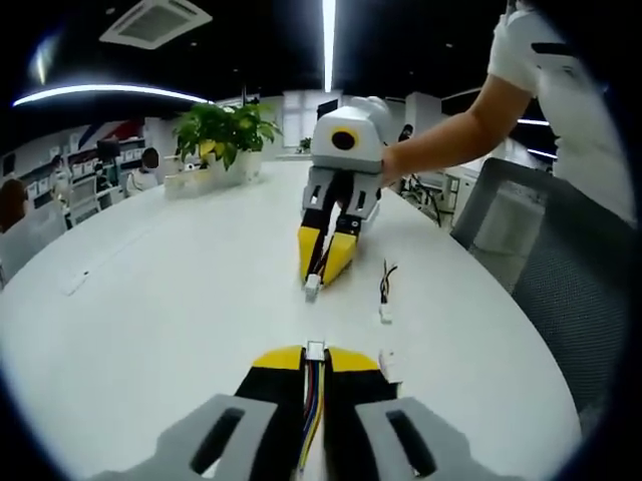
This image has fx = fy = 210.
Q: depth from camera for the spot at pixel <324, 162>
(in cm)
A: 21.9
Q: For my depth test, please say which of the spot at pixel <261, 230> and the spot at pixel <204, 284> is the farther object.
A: spot at pixel <261, 230>
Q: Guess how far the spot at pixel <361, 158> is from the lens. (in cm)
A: 19.9
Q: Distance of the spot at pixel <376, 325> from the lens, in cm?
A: 15.1
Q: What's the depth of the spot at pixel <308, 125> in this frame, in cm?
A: 461.2
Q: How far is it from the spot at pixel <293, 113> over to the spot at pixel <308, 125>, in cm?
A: 52.3
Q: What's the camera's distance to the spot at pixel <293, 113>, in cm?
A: 451.4
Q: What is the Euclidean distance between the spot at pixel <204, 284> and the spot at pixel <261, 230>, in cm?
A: 13.9
